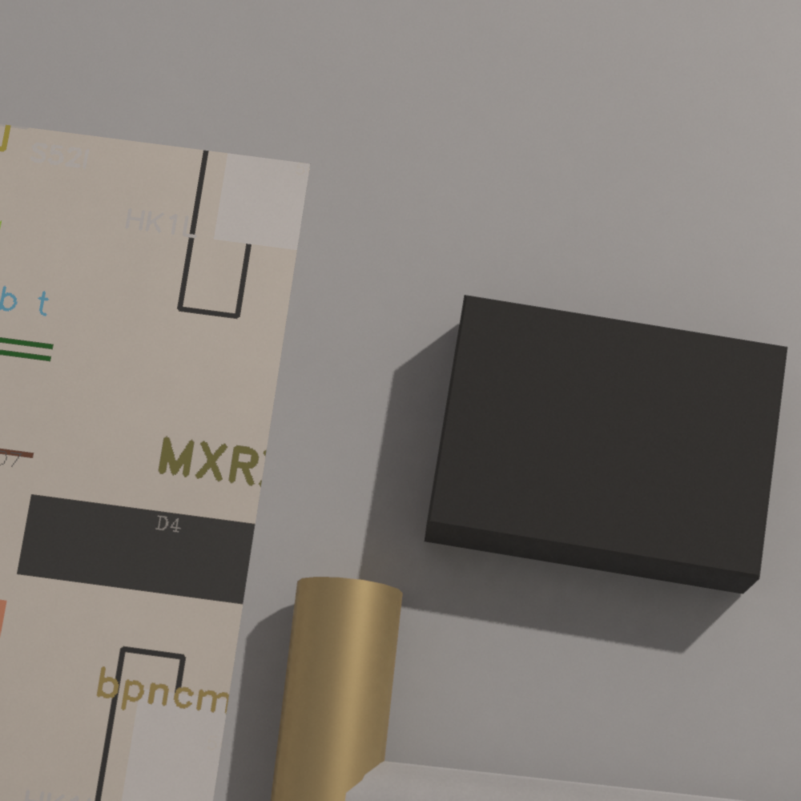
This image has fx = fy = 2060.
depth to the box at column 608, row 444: 52 centimetres
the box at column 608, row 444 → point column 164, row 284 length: 13 centimetres
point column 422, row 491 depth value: 54 centimetres
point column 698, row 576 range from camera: 52 centimetres
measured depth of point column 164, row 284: 56 centimetres
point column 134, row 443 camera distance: 54 centimetres
